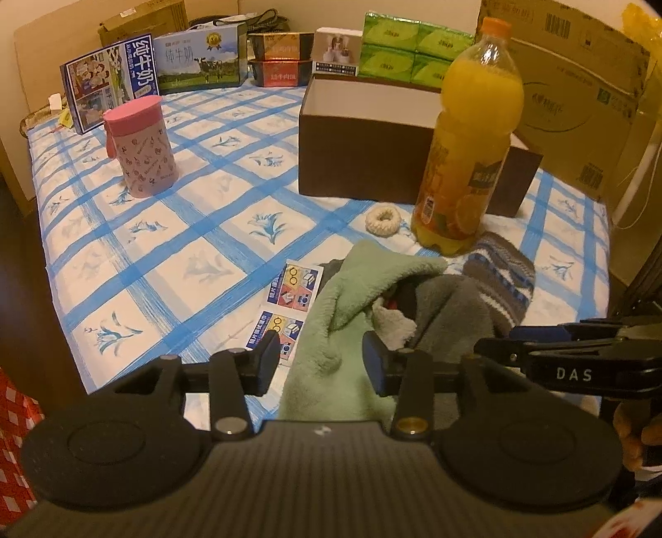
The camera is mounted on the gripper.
From the viewpoint of this photo, the spot at (427,224) is 0.349 meters away.
The range from the camera to the spot at (392,8) is 0.976 meters.
In the real scene, the spot at (392,8) and the spot at (117,406) are separated by 1.503 meters, point to point.
The range offset of the spot at (444,70) beyond the spot at (117,406) is 0.533 meters.
